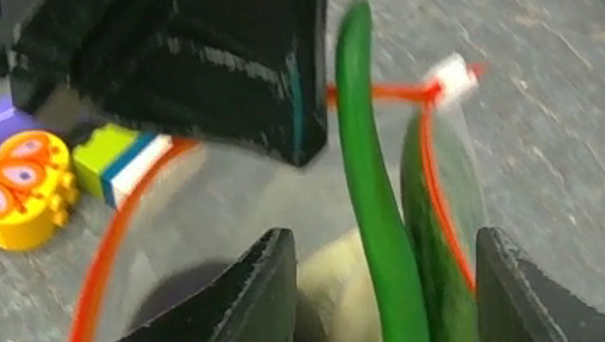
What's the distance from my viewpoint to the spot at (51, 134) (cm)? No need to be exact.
Looks like 48 centimetres.
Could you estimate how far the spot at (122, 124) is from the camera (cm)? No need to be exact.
Roughly 17 centimetres from the viewpoint.
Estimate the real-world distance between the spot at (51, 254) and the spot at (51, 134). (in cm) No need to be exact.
8 centimetres
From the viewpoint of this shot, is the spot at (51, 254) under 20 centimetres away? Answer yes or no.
No
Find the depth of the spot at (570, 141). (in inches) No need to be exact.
21 inches, roughly.
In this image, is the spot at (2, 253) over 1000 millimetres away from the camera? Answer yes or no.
No
